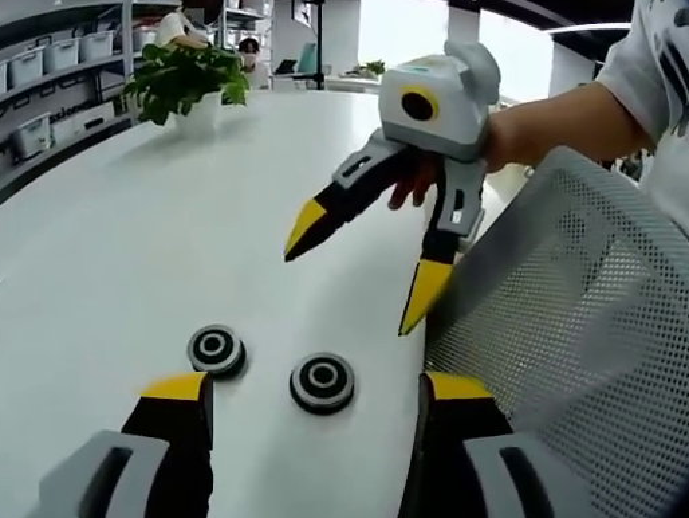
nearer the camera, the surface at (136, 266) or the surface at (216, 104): the surface at (136, 266)
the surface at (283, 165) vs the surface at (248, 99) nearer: the surface at (283, 165)
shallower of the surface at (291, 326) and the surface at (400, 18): the surface at (291, 326)
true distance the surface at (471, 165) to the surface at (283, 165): 0.392 metres
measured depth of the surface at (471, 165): 0.183 metres
